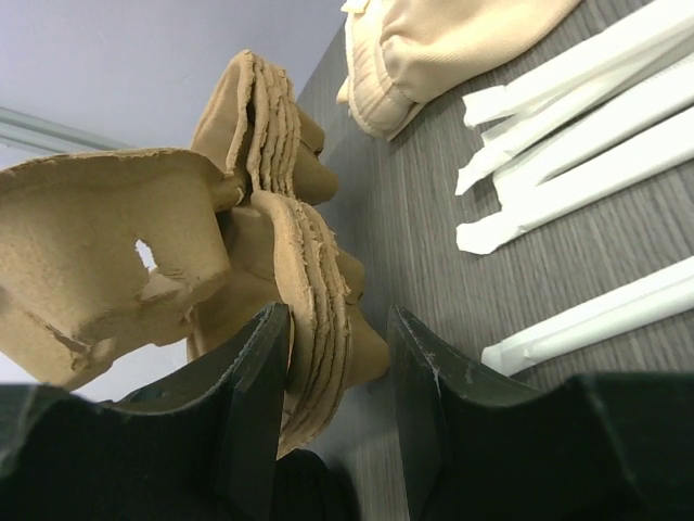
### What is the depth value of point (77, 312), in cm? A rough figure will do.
12 centimeters

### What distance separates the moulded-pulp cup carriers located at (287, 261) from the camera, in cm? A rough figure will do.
14 centimeters

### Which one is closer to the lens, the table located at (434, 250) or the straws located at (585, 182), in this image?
The straws

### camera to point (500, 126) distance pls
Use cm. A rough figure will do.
15 centimeters

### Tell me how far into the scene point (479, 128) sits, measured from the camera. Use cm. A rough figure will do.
17 centimeters

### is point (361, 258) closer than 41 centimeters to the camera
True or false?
True

